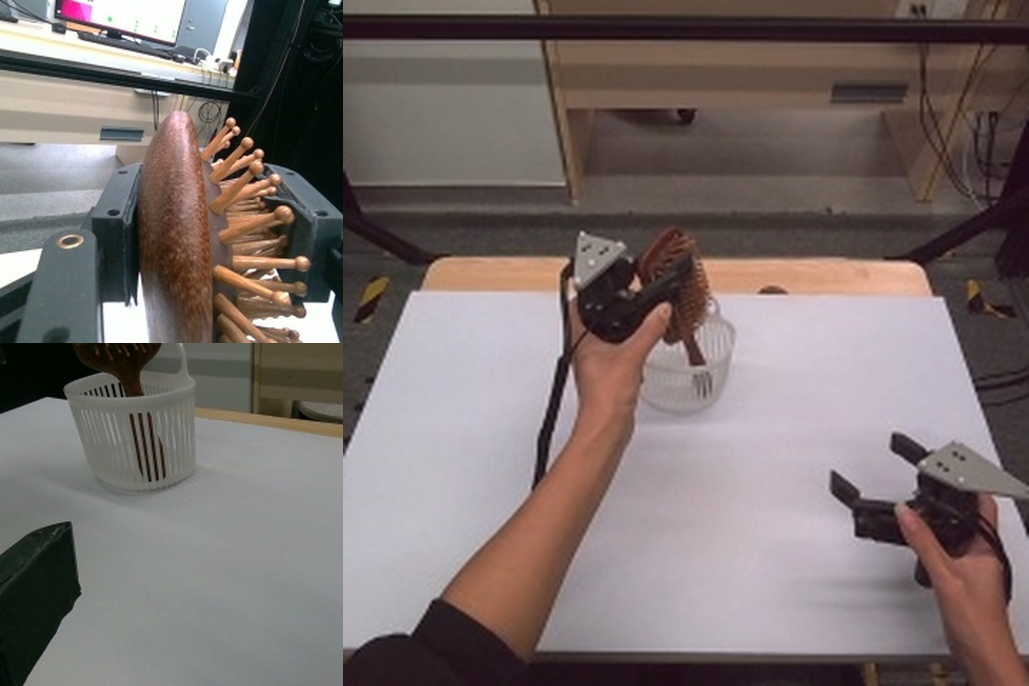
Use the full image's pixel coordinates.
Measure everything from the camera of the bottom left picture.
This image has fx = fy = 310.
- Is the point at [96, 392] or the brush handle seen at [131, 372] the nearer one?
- The brush handle seen at [131, 372]
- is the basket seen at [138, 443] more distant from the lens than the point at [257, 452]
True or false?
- False
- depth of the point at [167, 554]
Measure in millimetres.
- 244 millimetres
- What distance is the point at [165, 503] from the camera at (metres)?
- 0.303 metres
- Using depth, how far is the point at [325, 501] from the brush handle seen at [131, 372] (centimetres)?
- 21.7 centimetres
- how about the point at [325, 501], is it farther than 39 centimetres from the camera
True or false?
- False
